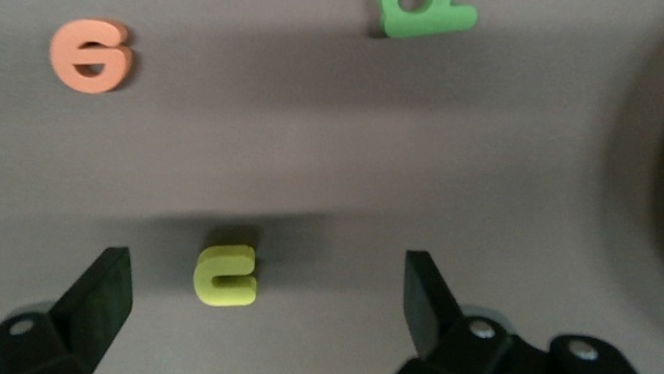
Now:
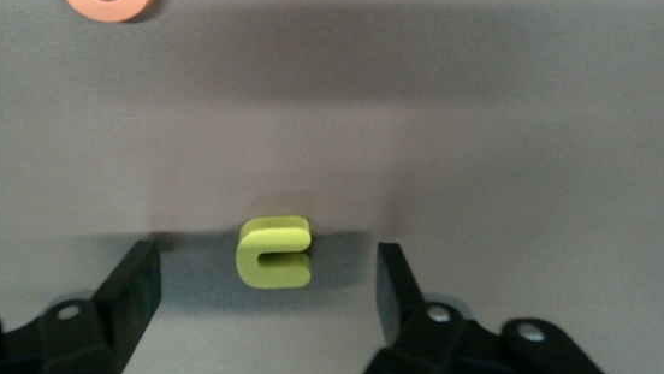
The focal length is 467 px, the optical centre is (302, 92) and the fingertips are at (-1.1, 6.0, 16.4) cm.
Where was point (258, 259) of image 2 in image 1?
[212, 281]
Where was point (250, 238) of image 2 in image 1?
[205, 264]
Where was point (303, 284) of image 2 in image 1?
[250, 302]
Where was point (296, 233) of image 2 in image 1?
[243, 261]
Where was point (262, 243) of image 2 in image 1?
[215, 268]
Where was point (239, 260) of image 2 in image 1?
[196, 279]
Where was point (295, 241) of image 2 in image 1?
[242, 266]
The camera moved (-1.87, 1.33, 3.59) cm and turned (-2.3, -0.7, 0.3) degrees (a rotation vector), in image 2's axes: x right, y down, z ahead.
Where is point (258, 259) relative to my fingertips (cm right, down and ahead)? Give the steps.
Same point in image 1: (212, 281)
Lens distortion: small
Without the rotation = (212, 281) rotated by (2.3, 0.7, -0.3) degrees = (220, 260)
Parallax in x = 220 − 258 = -38 px
Pixels from centre = 220 − 302 = -82 px
Depth = (focal length × move right − pixels from centre × move ahead) / parallax = (467 × (-1.87) − (-82) × 3.59) / (-38) = (-873.29 − (-294.38)) / (-38) = -578.91 / (-38) = 15.2 cm
Right of the camera = (x − centre x) × depth / focal length = (258 − 302) × 15.2 / 467 = -1.4 cm
Down from the camera = (y − centre y) × depth / focal length = (259 − 92) × 15.2 / 467 = 5.4 cm
From the fingertips = (right, down, depth) − fingertips = (-1.4, 5.4, 15.2) − (-1.1, 6.0, 16.4) = (-0.3, -0.6, -1.2) cm
Would the fingertips close on that exact spot? yes
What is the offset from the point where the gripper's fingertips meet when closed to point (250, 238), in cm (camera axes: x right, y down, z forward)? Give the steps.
Same point in image 1: (205, 264)
Lens distortion: small
Without the rotation = (205, 264) rotated by (2.3, 0.7, -0.3) degrees = (213, 243)
Parallax in x = 213 − 250 = -37 px
Pixels from centre = 213 − 302 = -89 px
Depth = (focal length × move right − pixels from centre × move ahead) / parallax = (467 × (-1.87) − (-89) × 3.59) / (-37) = (-873.29 − (-319.51)) / (-37) = -553.78 / (-37) = 15.0 cm
Right of the camera = (x − centre x) × depth / focal length = (250 − 302) × 15.0 / 467 = -1.7 cm
Down from the camera = (y − centre y) × depth / focal length = (238 − 92) × 15.0 / 467 = 4.7 cm
From the fingertips = (right, down, depth) − fingertips = (-1.7, 4.7, 15.0) − (-1.1, 6.0, 16.4) = (-0.6, -1.3, -1.4) cm
Would the fingertips close on that exact spot? maybe
